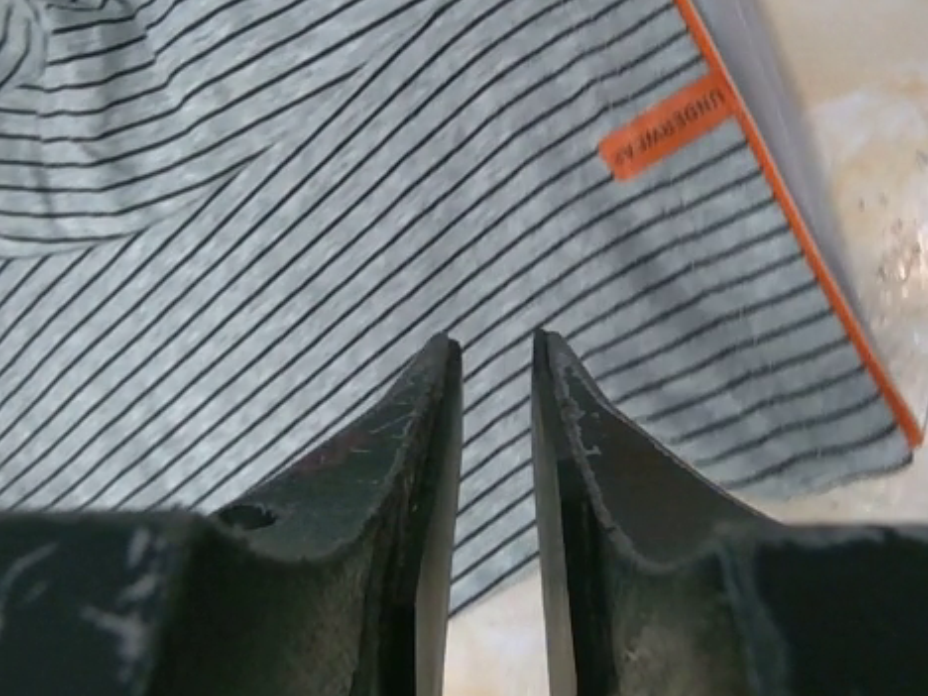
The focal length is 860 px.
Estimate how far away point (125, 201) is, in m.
0.220
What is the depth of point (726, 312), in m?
0.188
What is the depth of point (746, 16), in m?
0.178
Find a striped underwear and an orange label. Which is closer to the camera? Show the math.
Striped underwear: at (183, 32), depth ≈ 20.9 cm
Orange label: at (696, 108), depth ≈ 18.2 cm
Comparison: 18.2 < 20.9
Answer: orange label
